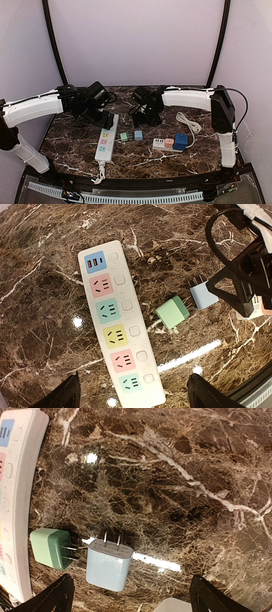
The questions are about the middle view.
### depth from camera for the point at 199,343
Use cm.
Its depth is about 25 cm.

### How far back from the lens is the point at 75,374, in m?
I'd say 0.25 m.

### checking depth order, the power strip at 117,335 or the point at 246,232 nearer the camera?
It looks like the power strip at 117,335 is nearer.

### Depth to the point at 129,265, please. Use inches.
About 10 in from the camera.

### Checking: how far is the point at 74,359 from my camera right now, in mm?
Its depth is about 250 mm.

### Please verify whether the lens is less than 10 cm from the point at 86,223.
No

